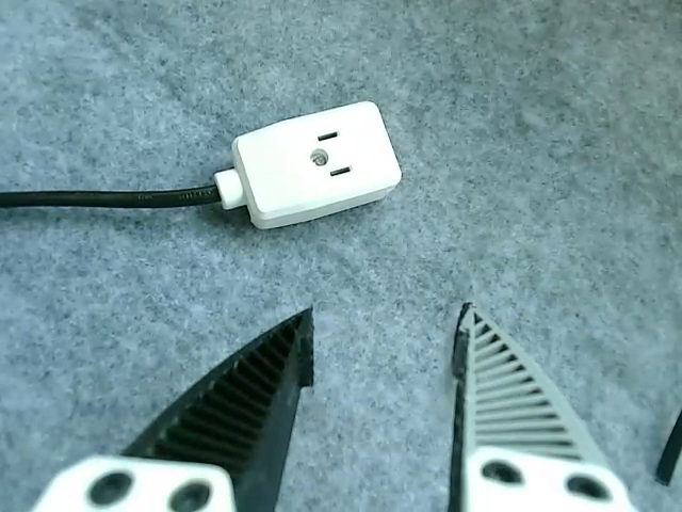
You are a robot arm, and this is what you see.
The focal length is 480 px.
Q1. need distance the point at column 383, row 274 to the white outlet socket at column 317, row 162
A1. 45 millimeters

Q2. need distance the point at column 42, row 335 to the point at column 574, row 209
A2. 191 millimeters

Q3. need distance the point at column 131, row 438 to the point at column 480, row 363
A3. 105 millimeters

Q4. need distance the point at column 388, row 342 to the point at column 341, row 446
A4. 36 millimeters

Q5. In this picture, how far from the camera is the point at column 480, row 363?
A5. 103 millimeters

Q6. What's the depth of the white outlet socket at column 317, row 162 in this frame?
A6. 153 millimeters

